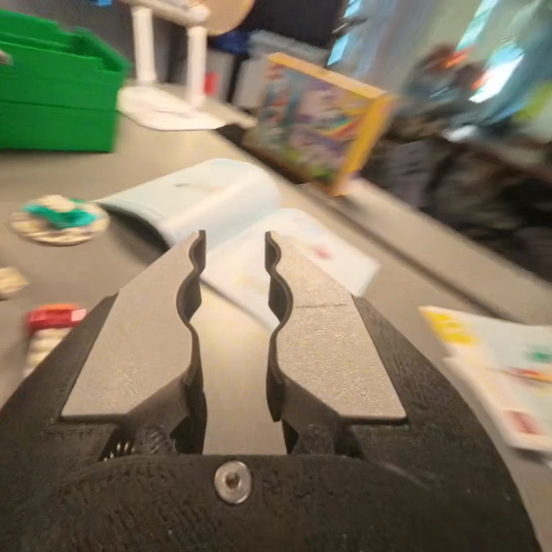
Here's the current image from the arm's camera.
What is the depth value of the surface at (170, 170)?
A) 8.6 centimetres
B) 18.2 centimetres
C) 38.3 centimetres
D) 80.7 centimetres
C) 38.3 centimetres

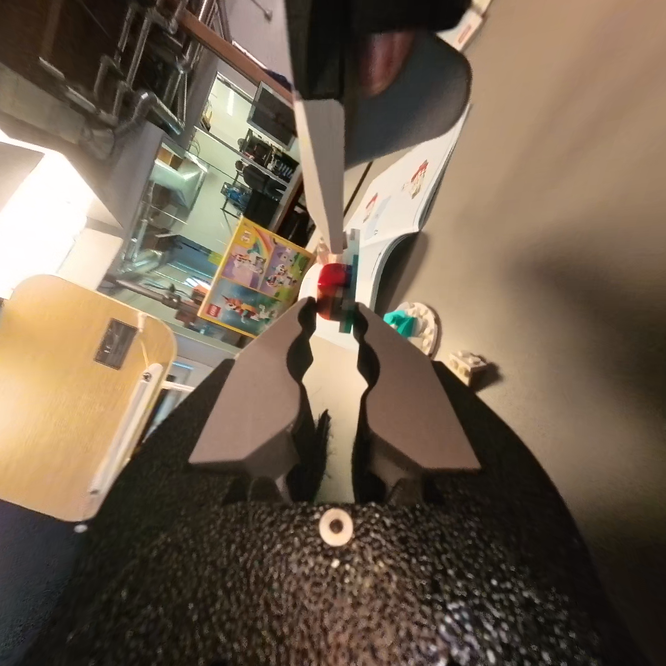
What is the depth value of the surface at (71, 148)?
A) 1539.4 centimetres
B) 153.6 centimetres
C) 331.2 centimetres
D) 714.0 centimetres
C) 331.2 centimetres

